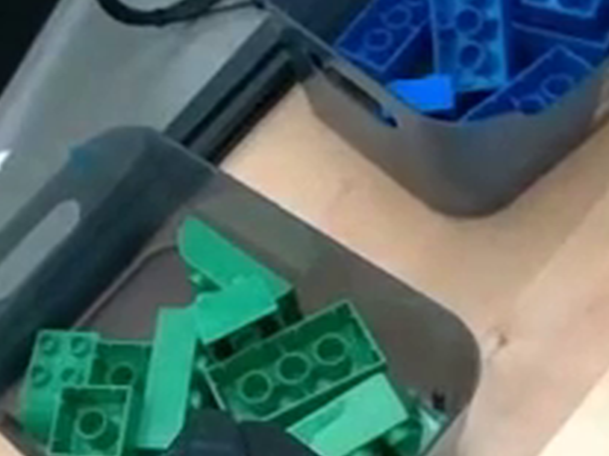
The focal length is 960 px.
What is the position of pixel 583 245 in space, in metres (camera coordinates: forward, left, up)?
(0.438, -0.118, -0.009)

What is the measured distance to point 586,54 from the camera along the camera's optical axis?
0.457m

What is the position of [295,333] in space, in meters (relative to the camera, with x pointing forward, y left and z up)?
(0.369, 0.005, -0.041)

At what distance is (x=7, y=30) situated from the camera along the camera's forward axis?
167.2 centimetres

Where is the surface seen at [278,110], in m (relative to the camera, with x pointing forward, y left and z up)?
(0.507, 0.016, 0.060)

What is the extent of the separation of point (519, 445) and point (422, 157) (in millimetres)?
126

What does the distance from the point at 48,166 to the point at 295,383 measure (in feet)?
4.394

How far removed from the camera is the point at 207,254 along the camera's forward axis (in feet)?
1.348

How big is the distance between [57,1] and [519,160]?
1.516 m

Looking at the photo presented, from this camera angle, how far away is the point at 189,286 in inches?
17.57

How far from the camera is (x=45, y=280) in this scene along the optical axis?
1.391 feet

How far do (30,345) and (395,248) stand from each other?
175 millimetres

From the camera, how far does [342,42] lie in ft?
1.604

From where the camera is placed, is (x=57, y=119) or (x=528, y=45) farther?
(x=57, y=119)

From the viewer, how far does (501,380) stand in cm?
41.1

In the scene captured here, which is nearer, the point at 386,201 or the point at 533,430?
the point at 533,430

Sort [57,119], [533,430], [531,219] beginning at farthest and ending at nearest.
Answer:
[57,119] → [531,219] → [533,430]

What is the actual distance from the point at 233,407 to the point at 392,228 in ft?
0.436

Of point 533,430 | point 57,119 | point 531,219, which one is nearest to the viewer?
point 533,430

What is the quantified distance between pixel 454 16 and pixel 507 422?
7.40 inches

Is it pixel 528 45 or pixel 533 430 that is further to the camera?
pixel 528 45

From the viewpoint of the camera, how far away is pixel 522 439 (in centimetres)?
39.6

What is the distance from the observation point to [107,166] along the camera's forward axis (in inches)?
16.39
